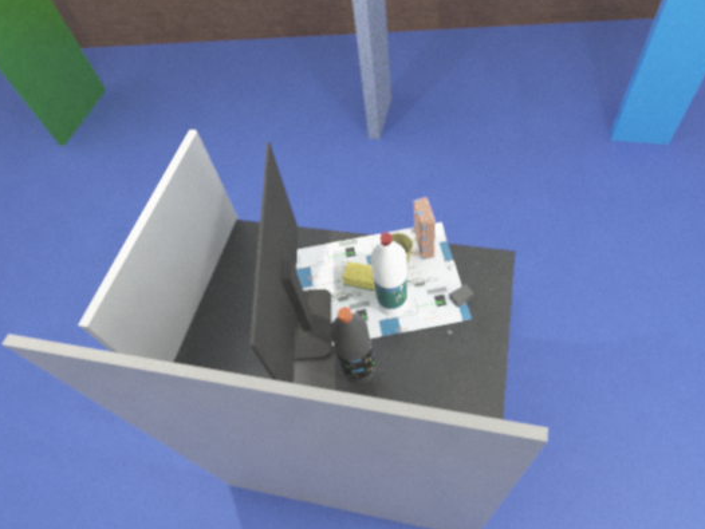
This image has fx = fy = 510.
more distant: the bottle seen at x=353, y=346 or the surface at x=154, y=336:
The surface at x=154, y=336.
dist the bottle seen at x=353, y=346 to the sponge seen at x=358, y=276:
0.36 m.
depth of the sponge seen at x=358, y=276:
1.47 m.
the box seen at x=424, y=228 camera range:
1.40 m.
